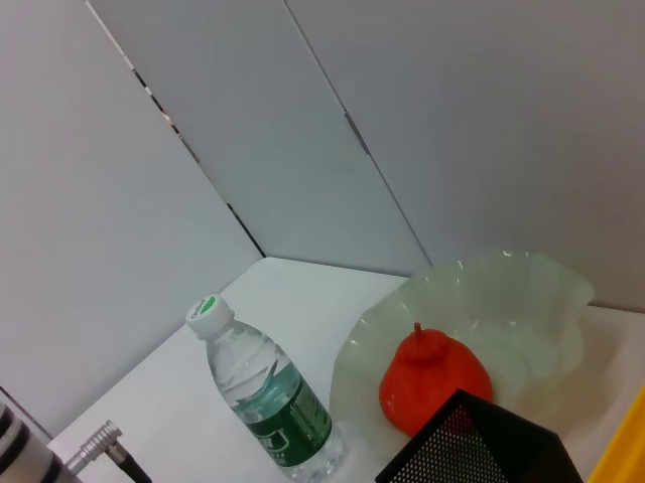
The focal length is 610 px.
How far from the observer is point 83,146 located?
0.840 meters

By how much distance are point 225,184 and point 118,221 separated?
16.1 centimetres

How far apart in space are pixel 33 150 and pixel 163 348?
1.067 feet

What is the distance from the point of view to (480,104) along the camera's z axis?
1.517 ft

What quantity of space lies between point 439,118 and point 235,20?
0.249m

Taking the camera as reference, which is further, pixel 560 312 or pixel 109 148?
pixel 109 148

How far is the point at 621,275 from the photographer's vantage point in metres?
0.474

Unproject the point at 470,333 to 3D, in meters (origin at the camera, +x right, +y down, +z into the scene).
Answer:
(0.127, 0.082, 0.555)

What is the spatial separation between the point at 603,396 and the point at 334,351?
293mm

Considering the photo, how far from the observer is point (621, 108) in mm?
384

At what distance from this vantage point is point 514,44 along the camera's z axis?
0.409 metres

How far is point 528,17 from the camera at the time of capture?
0.389m

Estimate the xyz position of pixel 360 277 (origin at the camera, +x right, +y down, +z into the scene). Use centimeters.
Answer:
(3.9, 4.3, 76.6)

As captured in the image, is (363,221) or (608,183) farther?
(363,221)

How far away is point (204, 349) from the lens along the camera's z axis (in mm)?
825

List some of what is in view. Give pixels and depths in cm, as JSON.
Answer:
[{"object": "pen holder", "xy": [484, 443], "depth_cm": 35.8}, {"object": "orange", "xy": [433, 377], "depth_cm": 45.9}, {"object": "fruit plate", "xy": [504, 292], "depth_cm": 53.6}, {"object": "bottle", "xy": [267, 397], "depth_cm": 47.0}]

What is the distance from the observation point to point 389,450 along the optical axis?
1.433 feet

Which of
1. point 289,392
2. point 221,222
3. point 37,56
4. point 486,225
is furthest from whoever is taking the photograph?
point 221,222
